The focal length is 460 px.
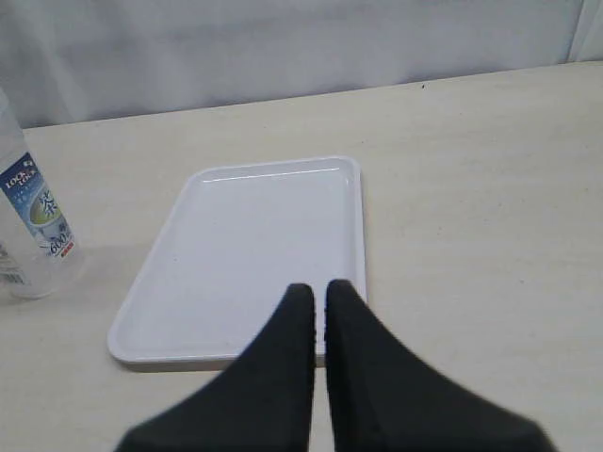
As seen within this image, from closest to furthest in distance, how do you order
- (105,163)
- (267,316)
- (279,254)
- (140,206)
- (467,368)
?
(467,368) → (267,316) → (279,254) → (140,206) → (105,163)

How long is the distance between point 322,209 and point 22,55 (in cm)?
53.4

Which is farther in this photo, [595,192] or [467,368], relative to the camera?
[595,192]

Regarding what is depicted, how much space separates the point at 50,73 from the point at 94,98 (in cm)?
6.8

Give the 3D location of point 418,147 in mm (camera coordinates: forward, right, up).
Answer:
(544, 139, 70)

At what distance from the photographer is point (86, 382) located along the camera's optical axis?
0.336m

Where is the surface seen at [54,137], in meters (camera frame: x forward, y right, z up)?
(0.717, -0.377, 0.108)

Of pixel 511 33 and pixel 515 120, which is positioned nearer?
pixel 515 120

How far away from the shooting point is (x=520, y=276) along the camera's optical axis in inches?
14.25

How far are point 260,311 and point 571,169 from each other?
1.117 ft

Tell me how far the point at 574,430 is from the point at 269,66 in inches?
22.78

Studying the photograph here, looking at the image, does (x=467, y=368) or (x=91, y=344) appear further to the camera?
(x=91, y=344)

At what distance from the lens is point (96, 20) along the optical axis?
0.652 metres

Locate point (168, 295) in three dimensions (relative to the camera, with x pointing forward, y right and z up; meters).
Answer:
(0.395, -0.112, -0.075)

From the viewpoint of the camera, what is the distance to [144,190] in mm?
547

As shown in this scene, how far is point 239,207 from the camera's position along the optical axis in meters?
0.488

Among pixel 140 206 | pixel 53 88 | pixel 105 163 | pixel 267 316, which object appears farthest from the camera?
pixel 53 88

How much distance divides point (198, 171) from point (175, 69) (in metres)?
0.217

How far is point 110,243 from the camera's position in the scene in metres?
0.470

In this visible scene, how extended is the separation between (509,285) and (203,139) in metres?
0.435

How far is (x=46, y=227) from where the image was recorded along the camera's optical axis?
39.5cm

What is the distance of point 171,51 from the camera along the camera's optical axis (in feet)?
2.225

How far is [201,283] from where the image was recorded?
0.402m
